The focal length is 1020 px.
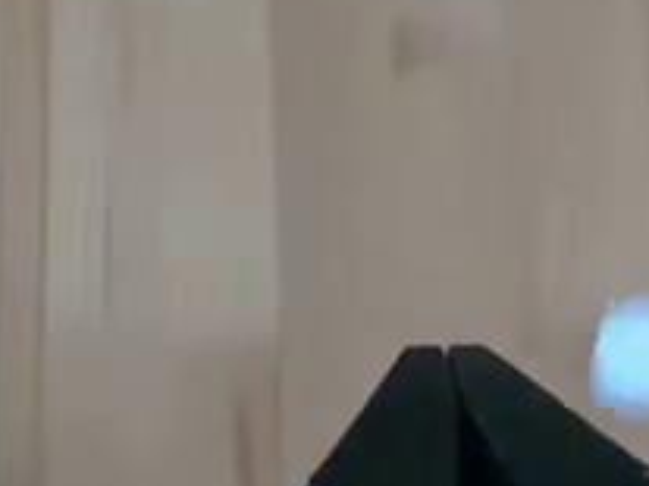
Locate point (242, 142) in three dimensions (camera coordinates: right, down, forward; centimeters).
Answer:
(-3.1, -3.9, 39.0)

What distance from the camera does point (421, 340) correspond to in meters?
0.36

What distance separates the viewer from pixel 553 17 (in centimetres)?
36.4

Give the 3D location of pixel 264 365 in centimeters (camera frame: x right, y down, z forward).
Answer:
(-2.2, 4.5, 37.5)

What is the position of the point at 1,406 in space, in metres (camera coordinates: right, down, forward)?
(-0.126, 0.064, 0.401)

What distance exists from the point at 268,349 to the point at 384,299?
0.156 ft

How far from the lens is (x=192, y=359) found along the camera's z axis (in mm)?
383

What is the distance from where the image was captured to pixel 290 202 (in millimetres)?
381

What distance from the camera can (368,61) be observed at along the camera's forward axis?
38.1 cm

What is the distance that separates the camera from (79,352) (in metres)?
0.40

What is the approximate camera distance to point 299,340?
373mm

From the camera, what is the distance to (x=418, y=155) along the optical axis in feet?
1.22

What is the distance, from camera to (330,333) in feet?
1.21
